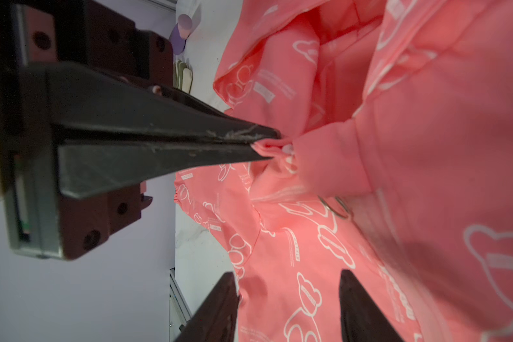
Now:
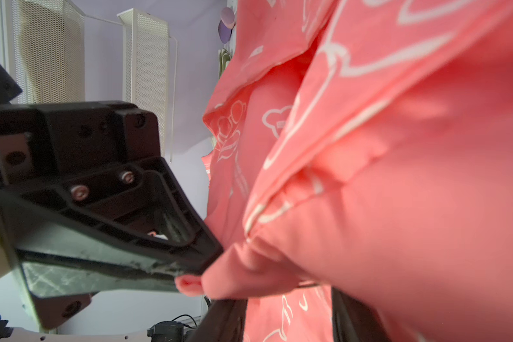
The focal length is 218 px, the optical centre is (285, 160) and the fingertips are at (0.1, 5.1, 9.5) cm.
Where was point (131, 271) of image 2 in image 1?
[204, 142]
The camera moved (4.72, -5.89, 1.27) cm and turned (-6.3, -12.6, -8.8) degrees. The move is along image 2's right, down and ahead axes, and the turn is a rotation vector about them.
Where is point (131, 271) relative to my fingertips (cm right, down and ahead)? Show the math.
In image 1: (204, 142)
Lens distortion: small
Corrected for the turn = (204, 142) rotated by (6.3, 12.6, 8.8) degrees = (259, 111)
Parallax in y = 111 - 271 = -160 px
Pixels from centre = 111 - 160 = -49 px
Depth = (focal length * move down - pixels from centre * move ahead) / parallax = (218 * (-5.89) - (-49) * 1.27) / (-160) = (-1284.02 - (-62.23)) / (-160) = -1221.79 / (-160) = 7.6 cm
Right of the camera ≈ -5.4 cm
Down from the camera ≈ 3.6 cm
Offset = (right, down, depth) - fingertips = (-5.4, 3.6, 7.6) - (0.1, 5.1, 9.5) = (-5.5, -1.5, -1.9) cm
Between the fingers? no
